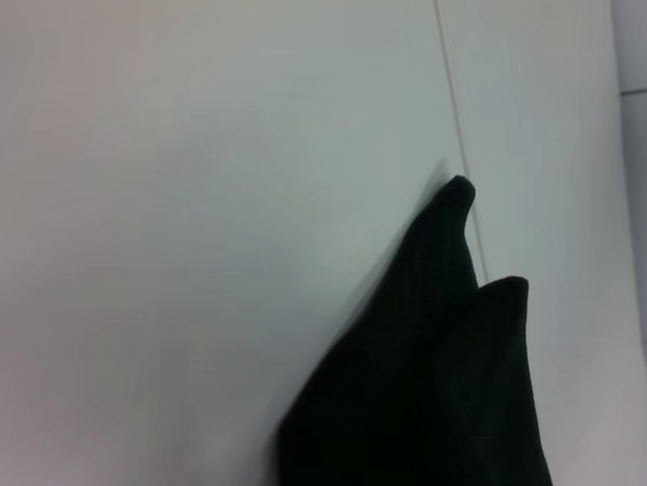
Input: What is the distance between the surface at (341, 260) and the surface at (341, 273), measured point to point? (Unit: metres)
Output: ~0.004 m
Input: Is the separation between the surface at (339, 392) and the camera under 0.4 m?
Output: Yes
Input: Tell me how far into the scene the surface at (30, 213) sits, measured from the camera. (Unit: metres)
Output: 0.118 m.
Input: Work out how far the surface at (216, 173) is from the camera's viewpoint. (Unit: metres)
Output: The surface at (216, 173) sits about 0.163 m away.
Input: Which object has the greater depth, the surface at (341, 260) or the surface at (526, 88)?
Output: The surface at (526, 88) is farther.
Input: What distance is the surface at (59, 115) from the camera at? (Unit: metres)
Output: I'd estimate 0.125 m.
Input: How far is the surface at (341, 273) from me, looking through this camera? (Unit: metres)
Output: Somewhere near 0.215 m.
